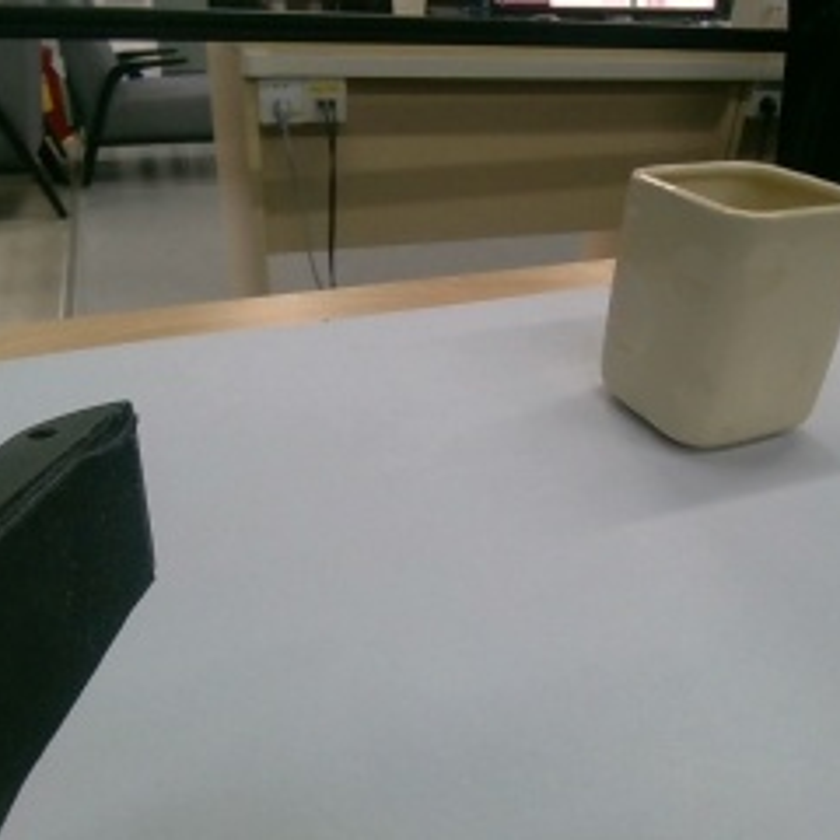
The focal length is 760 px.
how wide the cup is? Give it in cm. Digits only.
9.8
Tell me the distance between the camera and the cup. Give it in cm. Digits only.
29.7
